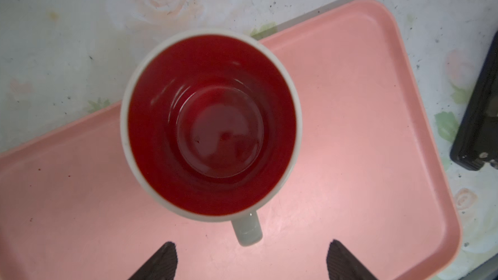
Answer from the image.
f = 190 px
Sideways and up-down adjustment to point the claw at the red-lined cup at (212,118), in cm?
Answer: left 3.3 cm, up 3.6 cm
In the photo, does the salmon-pink tray at (80,226) appear to the left of the hand? Reply YES or NO.
Answer: YES
Report the depth value at the red-lined cup at (212,118). Answer in cm.
Answer: 16.1 cm
